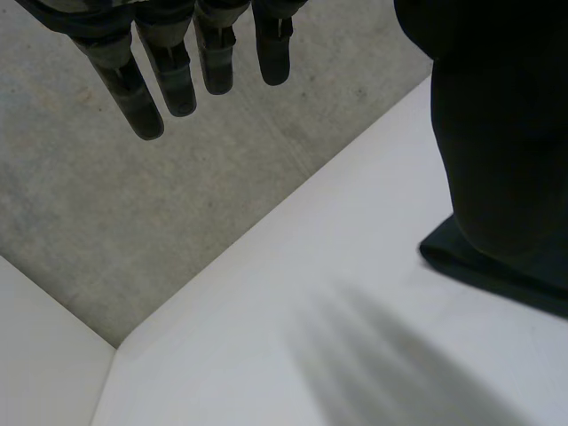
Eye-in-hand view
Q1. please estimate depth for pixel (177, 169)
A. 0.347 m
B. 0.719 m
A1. B. 0.719 m

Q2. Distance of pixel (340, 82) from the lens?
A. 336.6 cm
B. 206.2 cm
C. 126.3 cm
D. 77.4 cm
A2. D. 77.4 cm

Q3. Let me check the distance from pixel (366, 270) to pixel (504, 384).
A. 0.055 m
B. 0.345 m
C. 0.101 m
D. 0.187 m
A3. D. 0.187 m

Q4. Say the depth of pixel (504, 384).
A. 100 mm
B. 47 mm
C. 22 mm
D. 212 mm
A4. D. 212 mm

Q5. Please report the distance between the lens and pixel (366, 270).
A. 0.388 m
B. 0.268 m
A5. A. 0.388 m

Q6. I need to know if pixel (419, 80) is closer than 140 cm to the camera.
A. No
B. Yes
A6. B. Yes

